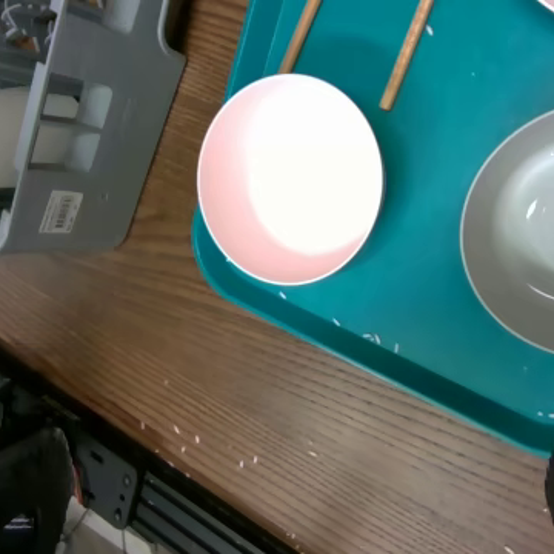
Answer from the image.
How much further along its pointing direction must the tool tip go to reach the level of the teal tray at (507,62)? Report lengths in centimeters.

approx. 22.5 cm

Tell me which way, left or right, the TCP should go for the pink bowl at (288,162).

left

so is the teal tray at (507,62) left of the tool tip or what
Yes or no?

no

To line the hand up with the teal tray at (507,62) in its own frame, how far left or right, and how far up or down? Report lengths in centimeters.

10.8 cm to the right; 6.4 cm up

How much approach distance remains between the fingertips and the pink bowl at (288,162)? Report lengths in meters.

approx. 0.242 m

